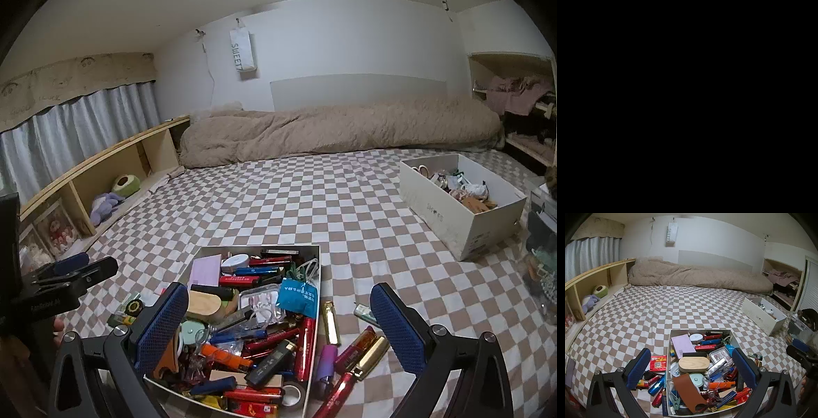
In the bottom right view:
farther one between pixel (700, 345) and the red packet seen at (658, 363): Pixel (700, 345).
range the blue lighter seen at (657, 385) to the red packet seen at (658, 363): 8.0 cm.
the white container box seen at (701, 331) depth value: 40.6 cm.
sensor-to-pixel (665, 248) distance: 96.7 cm.
